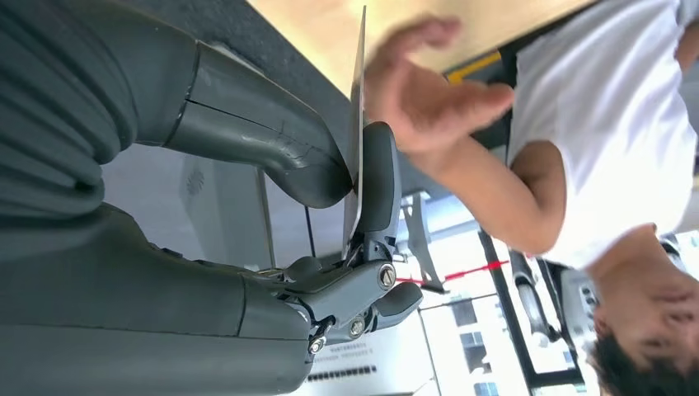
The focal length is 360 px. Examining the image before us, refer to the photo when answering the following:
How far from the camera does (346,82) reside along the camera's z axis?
21.00 inches

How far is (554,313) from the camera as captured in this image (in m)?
1.550

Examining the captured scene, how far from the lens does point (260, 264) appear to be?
1244 mm

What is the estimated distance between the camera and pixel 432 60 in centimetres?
51.8

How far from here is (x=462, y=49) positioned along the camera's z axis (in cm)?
50.1

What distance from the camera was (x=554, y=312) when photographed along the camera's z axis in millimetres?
1546
